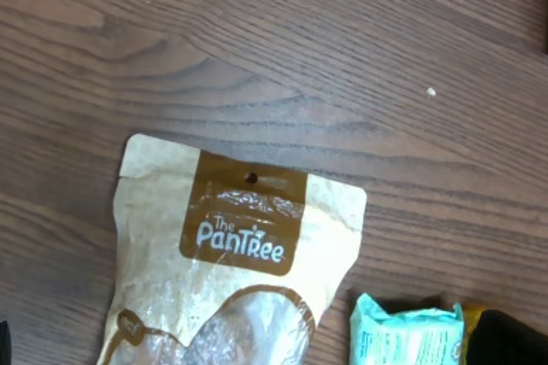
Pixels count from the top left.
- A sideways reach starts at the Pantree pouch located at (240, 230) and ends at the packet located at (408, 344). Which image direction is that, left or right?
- right
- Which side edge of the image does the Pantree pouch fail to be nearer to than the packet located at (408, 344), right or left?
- right
